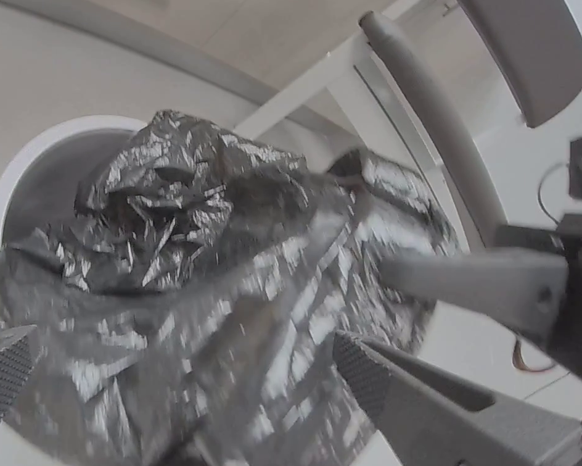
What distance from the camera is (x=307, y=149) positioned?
111.6 cm

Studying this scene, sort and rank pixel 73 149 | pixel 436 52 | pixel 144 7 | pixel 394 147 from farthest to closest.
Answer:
pixel 436 52 > pixel 144 7 > pixel 394 147 > pixel 73 149

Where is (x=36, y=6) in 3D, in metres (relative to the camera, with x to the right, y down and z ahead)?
(-0.461, -0.435, 0.374)

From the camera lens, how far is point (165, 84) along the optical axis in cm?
64.4

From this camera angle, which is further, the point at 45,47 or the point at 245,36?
the point at 245,36

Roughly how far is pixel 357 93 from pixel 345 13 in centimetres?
45.2

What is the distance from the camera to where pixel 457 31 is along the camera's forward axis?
0.788m

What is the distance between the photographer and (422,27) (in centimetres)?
75.3

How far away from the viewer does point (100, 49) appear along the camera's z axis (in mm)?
510

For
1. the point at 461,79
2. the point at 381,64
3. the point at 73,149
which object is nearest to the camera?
the point at 73,149

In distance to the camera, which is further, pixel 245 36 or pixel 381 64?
pixel 245 36

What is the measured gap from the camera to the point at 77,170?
235 mm

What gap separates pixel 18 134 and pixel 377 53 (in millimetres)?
491

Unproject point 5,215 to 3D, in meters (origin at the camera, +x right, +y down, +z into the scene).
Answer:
(-0.158, -0.004, 0.131)

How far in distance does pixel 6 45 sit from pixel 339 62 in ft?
1.785

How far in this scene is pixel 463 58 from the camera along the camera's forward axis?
0.930 meters

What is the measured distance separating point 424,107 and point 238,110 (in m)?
0.647

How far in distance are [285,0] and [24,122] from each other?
0.554 meters

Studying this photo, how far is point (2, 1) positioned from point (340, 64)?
0.631 meters

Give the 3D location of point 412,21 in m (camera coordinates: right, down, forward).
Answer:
(0.346, -0.511, 0.724)

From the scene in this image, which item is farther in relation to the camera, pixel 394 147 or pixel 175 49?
pixel 175 49

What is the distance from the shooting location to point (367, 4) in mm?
637

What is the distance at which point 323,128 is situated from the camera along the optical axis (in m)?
1.209
